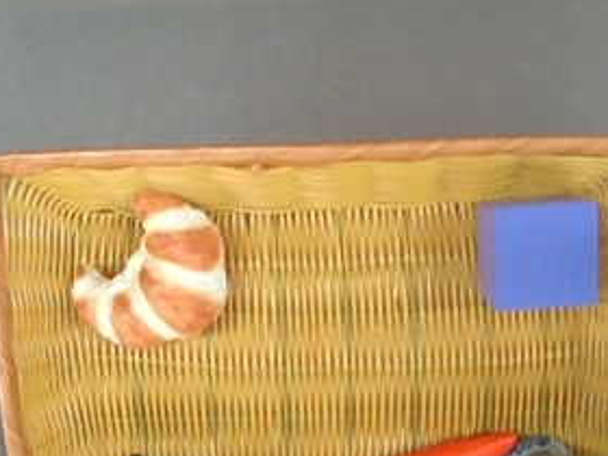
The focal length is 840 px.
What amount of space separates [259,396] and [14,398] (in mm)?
151

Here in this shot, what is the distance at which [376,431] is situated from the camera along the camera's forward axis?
0.548m

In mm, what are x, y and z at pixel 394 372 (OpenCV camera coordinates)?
(60, 95, 546)

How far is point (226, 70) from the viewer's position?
0.553m

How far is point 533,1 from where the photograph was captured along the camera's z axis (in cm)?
53.7

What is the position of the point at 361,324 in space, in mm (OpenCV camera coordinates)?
(38, 64, 547)

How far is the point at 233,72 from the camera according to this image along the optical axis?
0.552 m

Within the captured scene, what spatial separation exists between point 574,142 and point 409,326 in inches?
6.20

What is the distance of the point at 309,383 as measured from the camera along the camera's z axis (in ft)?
1.806

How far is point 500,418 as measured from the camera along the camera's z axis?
54.1 centimetres

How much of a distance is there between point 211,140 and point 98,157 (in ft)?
0.274

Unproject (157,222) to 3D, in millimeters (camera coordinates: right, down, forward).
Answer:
(-87, -2, 516)

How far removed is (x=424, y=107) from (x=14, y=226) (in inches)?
10.37

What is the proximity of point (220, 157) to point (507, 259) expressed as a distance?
0.572 feet

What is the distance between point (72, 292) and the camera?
0.553 meters

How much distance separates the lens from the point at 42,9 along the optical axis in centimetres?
55.9

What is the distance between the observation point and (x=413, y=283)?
54.4 cm

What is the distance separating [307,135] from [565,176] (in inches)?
6.47
